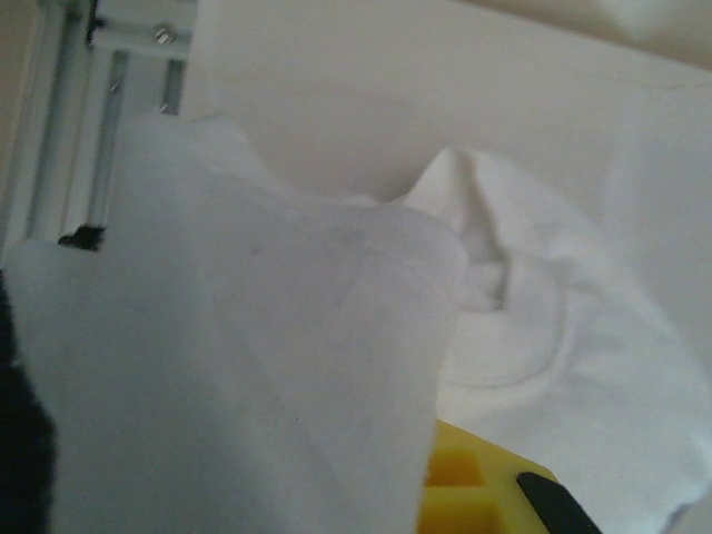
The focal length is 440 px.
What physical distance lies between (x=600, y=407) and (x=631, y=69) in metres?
0.239

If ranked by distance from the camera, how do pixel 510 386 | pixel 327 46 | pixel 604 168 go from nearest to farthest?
pixel 510 386
pixel 327 46
pixel 604 168

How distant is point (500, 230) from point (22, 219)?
0.829 ft

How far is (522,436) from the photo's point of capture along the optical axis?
0.227 metres

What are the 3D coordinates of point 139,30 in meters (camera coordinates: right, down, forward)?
(-0.126, -0.137, 0.252)

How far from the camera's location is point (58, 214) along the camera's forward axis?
0.228 metres

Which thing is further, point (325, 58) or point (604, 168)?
point (604, 168)

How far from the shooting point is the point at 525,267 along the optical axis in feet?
0.808

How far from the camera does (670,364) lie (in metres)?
0.270

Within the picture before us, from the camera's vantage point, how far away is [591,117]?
0.296m

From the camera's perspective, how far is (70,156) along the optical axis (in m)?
0.238

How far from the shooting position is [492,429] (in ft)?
0.732

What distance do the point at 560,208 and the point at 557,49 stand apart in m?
0.122

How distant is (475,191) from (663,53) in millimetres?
222

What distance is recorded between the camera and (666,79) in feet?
1.048

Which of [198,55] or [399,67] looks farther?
[399,67]

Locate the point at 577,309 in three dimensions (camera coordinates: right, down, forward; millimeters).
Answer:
(131, 26, 257)
